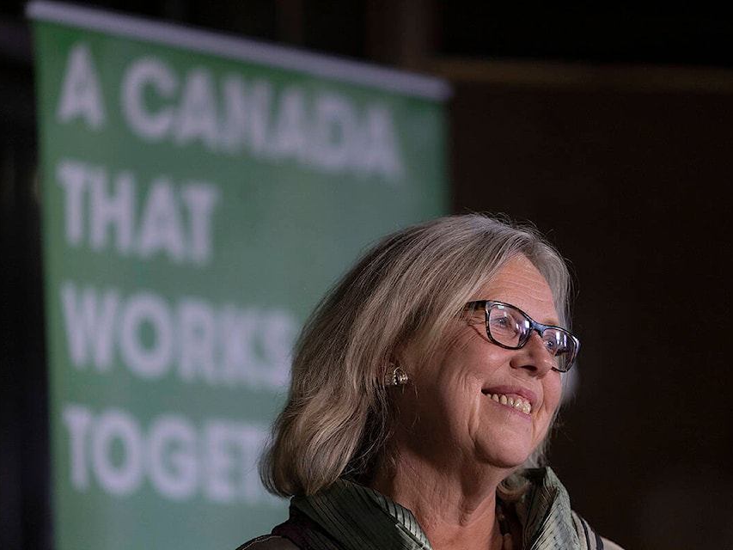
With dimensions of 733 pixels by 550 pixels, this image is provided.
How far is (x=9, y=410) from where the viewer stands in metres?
7.37

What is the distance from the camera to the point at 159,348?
6.45m

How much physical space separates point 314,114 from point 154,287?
3.14ft

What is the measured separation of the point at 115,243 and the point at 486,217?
1928 millimetres

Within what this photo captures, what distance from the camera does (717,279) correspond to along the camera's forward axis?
8539mm

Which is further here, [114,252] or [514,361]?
[114,252]

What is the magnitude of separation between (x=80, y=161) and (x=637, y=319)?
263 centimetres

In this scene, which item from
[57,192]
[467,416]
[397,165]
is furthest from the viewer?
[397,165]

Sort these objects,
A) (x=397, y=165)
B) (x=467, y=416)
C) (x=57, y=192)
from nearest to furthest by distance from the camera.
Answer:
(x=467, y=416), (x=57, y=192), (x=397, y=165)

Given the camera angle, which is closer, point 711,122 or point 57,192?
point 57,192

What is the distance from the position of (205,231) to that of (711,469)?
7.54 feet

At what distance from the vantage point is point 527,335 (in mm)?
4215

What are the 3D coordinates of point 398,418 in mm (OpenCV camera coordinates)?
(53, 240, 4336)

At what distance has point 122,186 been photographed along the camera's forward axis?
649 cm

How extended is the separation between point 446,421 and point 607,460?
4.18 m

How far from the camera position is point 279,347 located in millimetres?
6875

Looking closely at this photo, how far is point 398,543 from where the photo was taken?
4.04m

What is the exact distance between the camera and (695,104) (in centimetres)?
866

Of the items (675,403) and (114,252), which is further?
(675,403)

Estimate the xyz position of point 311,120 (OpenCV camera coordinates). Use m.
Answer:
(-0.15, -0.43, 7.20)

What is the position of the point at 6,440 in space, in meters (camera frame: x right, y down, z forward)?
(-1.02, 0.47, 7.32)

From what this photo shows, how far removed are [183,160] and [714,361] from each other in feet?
7.96

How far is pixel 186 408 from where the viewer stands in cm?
648
